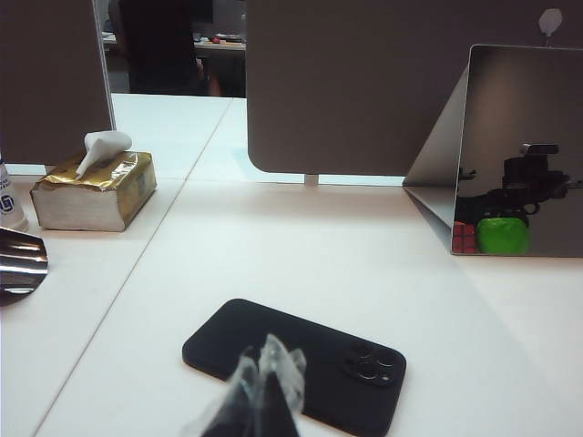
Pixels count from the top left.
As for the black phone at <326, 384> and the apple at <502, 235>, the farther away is the apple.
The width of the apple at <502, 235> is 4 cm.
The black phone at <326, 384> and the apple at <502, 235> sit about 30 cm from each other.
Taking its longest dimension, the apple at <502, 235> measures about 6 cm.
